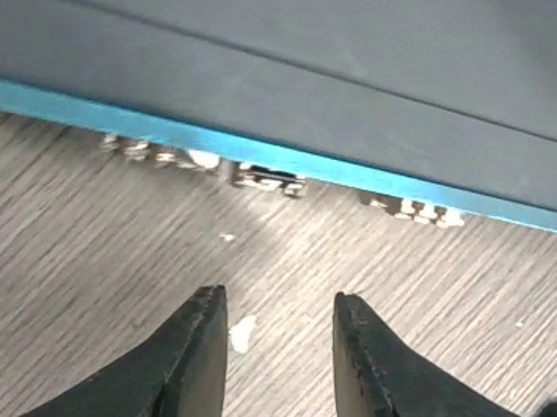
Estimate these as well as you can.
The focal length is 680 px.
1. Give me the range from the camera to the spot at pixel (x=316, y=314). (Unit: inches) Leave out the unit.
7
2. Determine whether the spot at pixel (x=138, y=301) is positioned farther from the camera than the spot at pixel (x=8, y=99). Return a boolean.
True
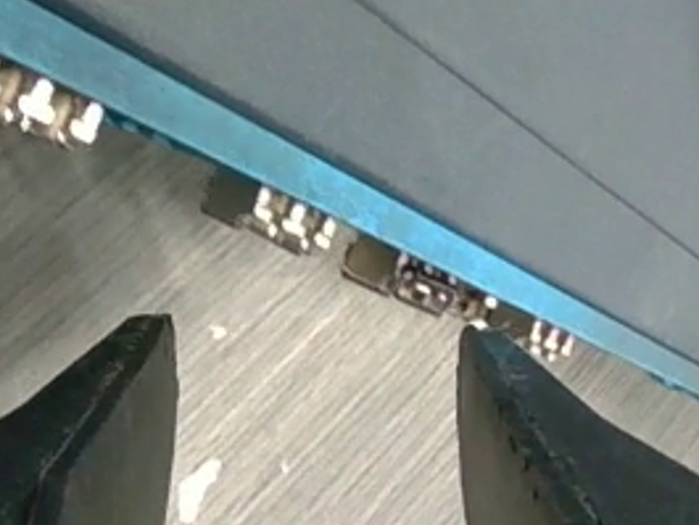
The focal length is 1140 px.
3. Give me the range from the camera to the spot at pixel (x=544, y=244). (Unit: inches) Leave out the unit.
6
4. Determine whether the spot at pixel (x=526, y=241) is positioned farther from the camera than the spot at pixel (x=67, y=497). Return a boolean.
True
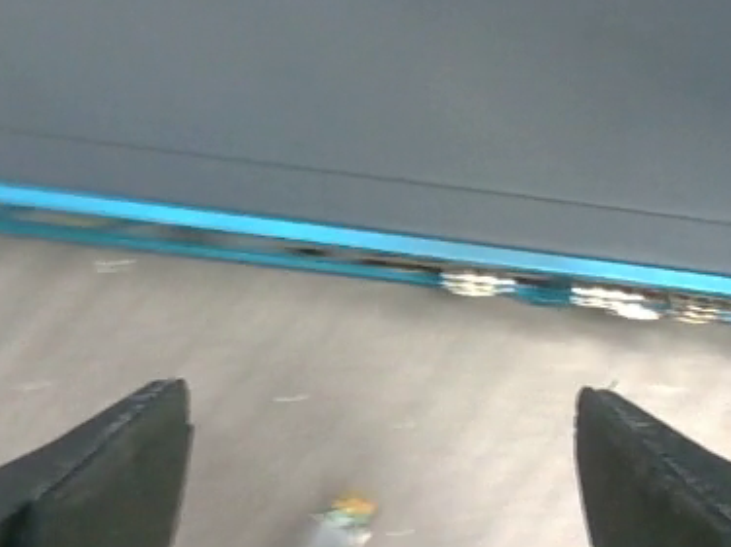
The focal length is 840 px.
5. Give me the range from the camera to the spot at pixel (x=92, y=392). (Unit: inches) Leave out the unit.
10
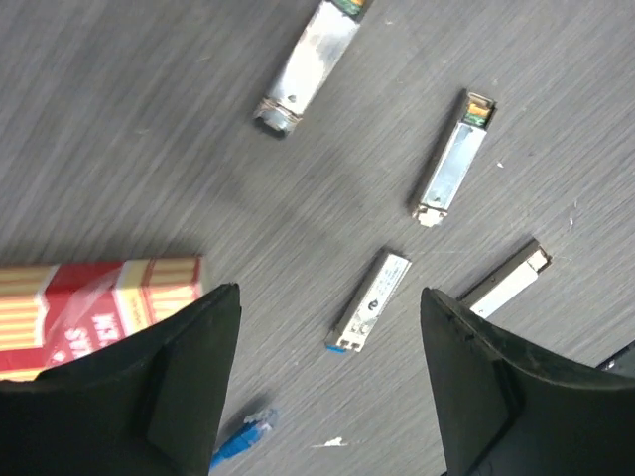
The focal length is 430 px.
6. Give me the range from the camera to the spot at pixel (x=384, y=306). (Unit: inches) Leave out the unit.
8
